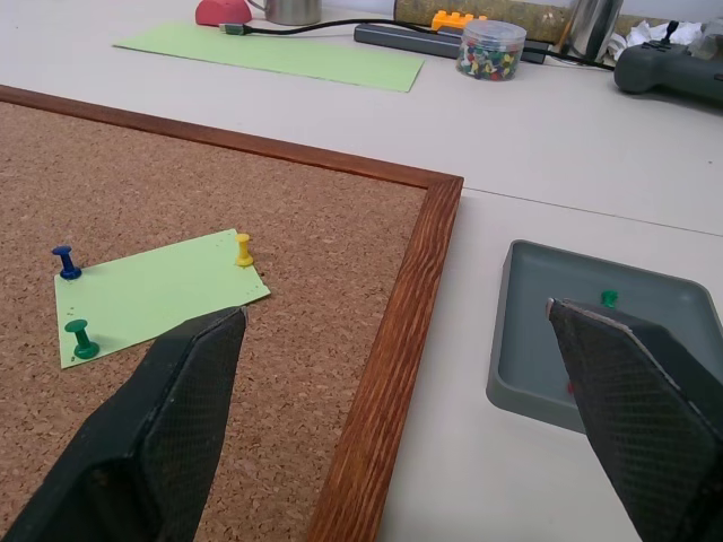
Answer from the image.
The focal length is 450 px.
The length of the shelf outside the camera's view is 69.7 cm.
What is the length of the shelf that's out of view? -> 69.7 cm
The green note at pixel (159, 296) or the grey tray at pixel (542, 283): which one is farther away from the camera? -> the grey tray
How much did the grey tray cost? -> Can't tell from the photo
how far apart the green note at pixel (159, 296) and the grey tray at pixel (542, 283)
Round it. -> 17 centimeters
When you look at this picture and think about how far things are from the camera, which would you say is nearer, the point at (451, 477) or the green pin at pixel (609, 298)? -> the point at (451, 477)
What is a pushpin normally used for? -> It is used to fasten paper or notes to a board.
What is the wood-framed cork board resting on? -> A white table
